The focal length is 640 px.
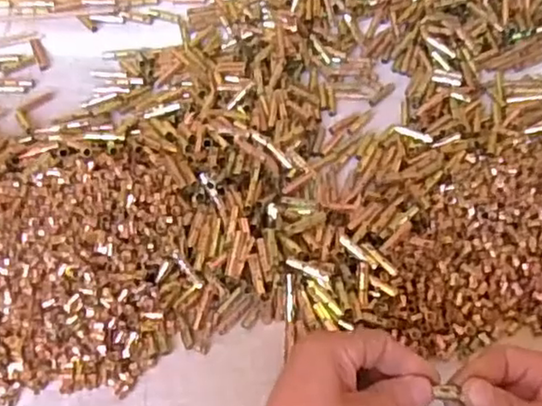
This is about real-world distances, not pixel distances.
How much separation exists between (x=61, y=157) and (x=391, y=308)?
0.342m

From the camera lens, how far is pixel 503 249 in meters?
0.553

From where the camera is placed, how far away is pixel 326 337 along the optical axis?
366mm

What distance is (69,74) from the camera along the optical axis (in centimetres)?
73.5

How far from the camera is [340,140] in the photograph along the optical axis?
2.203ft

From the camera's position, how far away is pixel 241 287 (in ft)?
1.808

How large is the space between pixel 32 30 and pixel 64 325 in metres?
0.406

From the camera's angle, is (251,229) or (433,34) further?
(433,34)

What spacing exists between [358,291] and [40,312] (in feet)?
0.840

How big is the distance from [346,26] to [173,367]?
461 millimetres

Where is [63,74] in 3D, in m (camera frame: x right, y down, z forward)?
(-0.235, -0.147, 0.737)

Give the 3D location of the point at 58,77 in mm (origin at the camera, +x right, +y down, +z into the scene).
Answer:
(-239, -142, 733)

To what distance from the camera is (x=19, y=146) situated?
639 millimetres

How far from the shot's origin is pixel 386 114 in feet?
2.254

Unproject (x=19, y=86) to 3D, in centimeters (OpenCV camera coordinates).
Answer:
(-27.9, -13.0, 72.4)

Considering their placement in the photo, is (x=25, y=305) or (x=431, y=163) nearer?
(x=25, y=305)

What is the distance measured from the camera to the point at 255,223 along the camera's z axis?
587 millimetres

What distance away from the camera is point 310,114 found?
684 mm

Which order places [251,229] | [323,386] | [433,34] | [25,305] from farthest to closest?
[433,34], [251,229], [25,305], [323,386]

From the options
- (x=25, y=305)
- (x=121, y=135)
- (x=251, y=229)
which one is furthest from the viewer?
(x=121, y=135)

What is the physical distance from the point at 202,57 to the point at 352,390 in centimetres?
47.4

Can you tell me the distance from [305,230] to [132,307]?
0.532 feet

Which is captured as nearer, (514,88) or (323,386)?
(323,386)
